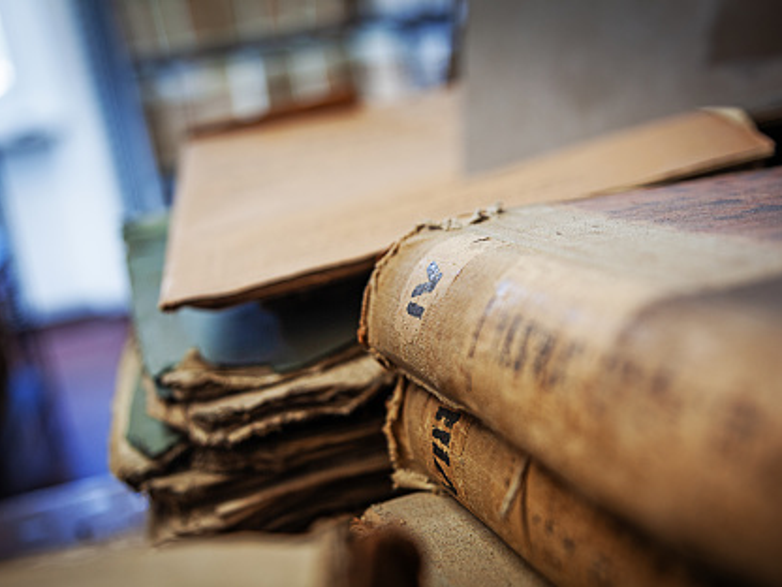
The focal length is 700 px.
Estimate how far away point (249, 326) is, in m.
0.272
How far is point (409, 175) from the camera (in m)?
0.350
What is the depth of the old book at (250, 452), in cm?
26.3
